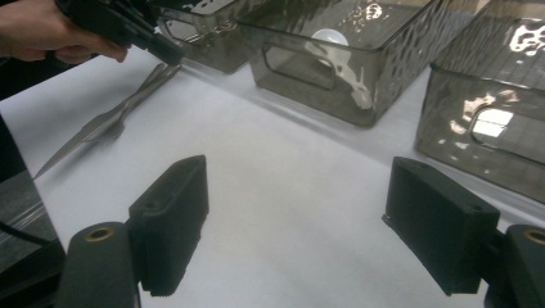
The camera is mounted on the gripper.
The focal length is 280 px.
Along the camera's viewing axis, point [276, 71] is 28.2 cm out.
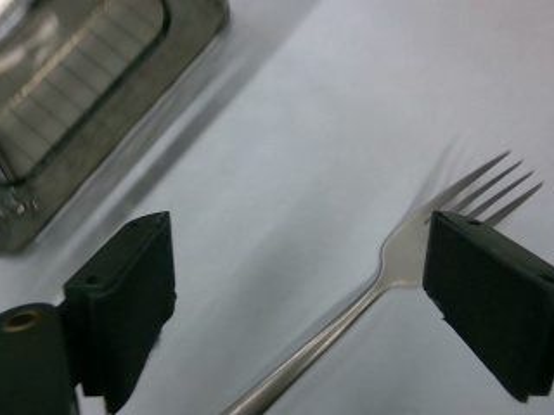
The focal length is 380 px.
Along the camera's viewing axis, the fork seen at [386, 286] is 15.2 cm out.
